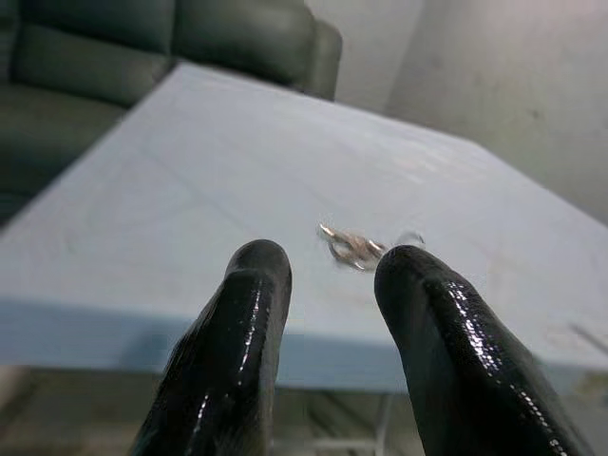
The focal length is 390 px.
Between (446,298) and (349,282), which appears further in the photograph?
(349,282)

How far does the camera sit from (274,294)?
7.6cm

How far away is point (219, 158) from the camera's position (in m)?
0.401

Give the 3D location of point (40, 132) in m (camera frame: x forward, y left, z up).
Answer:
(0.993, 0.702, 0.240)

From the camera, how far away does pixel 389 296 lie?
0.314 feet

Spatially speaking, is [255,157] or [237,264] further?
[255,157]

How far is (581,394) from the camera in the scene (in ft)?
0.871

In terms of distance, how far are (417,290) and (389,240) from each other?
26.4 centimetres

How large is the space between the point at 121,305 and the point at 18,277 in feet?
0.160

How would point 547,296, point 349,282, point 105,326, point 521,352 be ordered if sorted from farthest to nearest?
point 547,296, point 349,282, point 105,326, point 521,352

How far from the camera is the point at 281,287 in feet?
0.287

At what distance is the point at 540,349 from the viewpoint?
10.32 inches

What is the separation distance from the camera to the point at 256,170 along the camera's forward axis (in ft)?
1.305

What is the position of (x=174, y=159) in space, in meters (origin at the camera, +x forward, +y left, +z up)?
(0.363, 0.129, 0.062)

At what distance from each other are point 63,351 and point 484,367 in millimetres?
194

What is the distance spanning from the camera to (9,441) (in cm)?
78.6

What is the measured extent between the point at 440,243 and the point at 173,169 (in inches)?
10.02

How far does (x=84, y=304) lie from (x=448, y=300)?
172mm

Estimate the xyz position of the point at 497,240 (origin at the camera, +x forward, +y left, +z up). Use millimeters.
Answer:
(428, -205, -17)

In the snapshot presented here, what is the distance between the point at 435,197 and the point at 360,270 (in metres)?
0.264

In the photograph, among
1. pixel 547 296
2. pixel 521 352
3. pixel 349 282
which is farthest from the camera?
pixel 547 296

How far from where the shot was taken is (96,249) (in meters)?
0.216

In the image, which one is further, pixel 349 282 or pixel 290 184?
pixel 290 184
